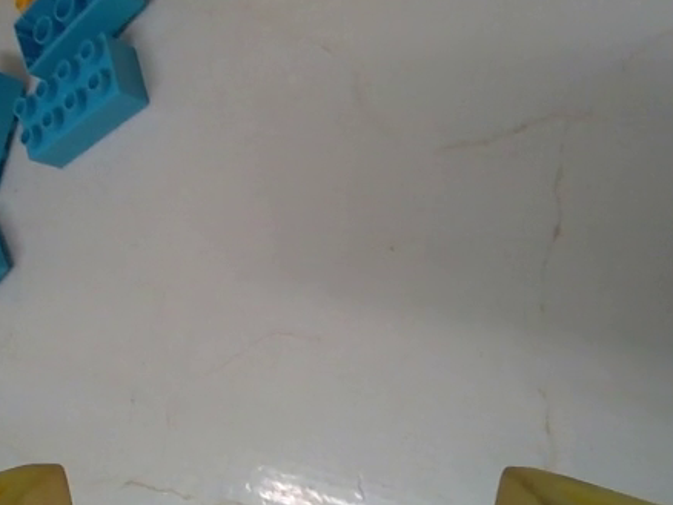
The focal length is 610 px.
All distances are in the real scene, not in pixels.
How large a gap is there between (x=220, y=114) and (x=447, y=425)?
15.0 cm

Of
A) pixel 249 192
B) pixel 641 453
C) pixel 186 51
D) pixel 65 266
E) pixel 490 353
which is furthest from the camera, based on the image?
pixel 65 266

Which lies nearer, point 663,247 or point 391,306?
point 663,247

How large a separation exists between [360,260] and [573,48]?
92 mm

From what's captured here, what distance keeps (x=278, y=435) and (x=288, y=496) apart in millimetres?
22

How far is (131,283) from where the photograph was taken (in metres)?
0.261

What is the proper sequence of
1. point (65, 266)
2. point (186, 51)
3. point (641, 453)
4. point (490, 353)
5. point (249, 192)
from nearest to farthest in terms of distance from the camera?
point (641, 453) < point (490, 353) < point (249, 192) < point (186, 51) < point (65, 266)

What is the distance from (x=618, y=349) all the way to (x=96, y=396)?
211mm

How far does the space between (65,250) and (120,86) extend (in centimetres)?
8.6

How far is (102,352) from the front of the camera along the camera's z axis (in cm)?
26.5

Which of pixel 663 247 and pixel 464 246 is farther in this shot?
pixel 464 246

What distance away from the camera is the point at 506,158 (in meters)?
0.195

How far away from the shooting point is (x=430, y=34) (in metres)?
0.211

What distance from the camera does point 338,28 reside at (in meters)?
0.227

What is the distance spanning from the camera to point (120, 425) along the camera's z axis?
255 mm

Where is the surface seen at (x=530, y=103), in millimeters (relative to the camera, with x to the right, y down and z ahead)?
(59, -45, 193)

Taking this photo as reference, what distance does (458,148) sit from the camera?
0.662 feet

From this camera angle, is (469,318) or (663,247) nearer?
(663,247)

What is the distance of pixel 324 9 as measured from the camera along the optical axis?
231 millimetres

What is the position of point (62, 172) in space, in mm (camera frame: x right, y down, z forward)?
(-136, -40, 289)

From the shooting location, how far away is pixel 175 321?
9.72 inches

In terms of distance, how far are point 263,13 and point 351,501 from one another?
188mm

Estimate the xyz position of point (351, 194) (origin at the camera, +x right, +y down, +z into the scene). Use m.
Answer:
(0.005, -0.020, 0.217)
